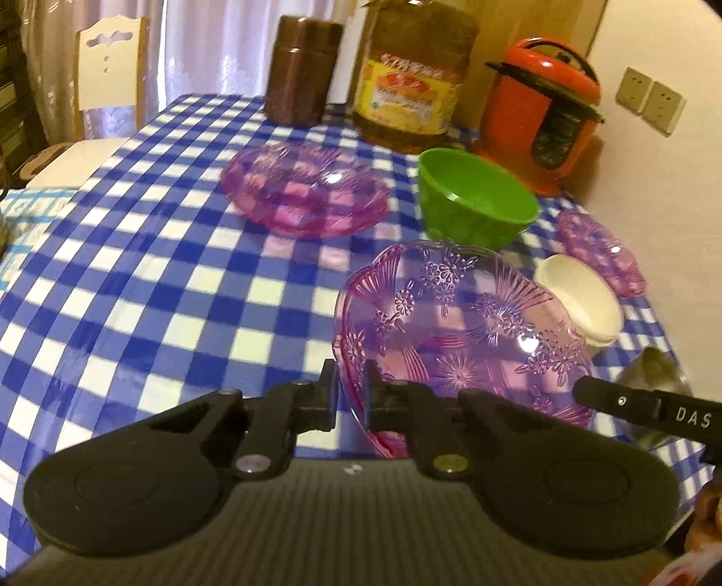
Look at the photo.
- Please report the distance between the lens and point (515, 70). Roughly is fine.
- Somewhere near 44 cm.
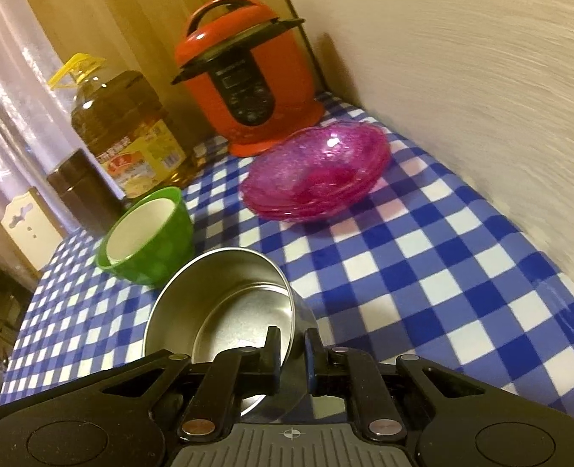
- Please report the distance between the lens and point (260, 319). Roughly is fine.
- Somewhere near 19 cm.
